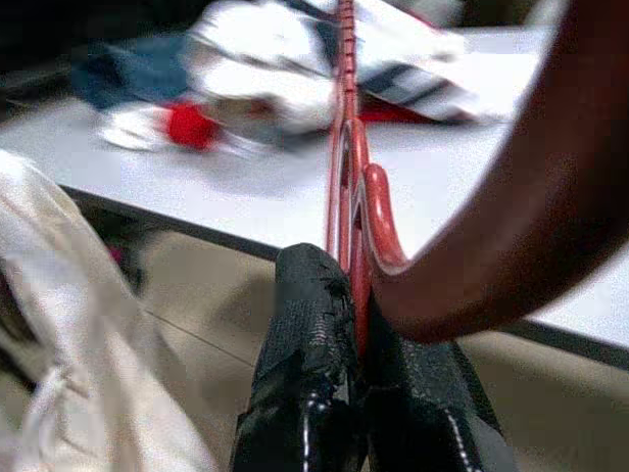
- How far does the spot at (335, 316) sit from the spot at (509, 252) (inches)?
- 1 in
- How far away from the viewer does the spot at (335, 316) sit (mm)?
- 65 mm
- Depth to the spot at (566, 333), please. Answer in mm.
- 200 mm
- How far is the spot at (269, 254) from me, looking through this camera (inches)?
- 11 in
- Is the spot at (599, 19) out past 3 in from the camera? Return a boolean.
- false
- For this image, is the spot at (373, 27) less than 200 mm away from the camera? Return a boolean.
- false
